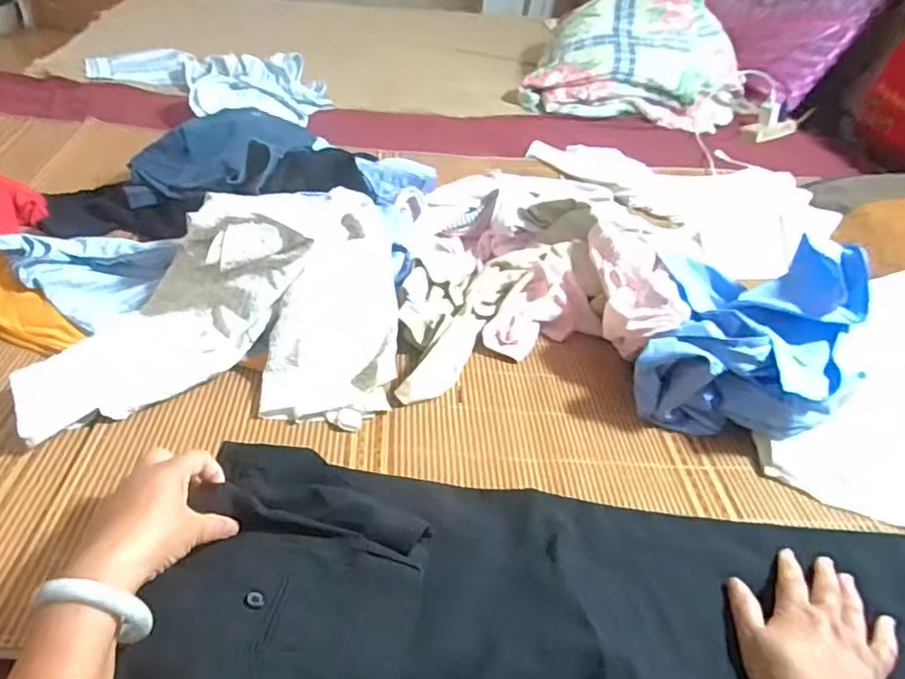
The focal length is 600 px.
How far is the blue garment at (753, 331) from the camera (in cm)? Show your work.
Endpoints: (632, 378), (847, 378)
Physical size ≈ 26.3 cm
Size in the image = 847 − 632 = 215 px
Distance = focal length × physical size ÷ size in the image = 600 × 26.3 ÷ 215 = 73.4 cm
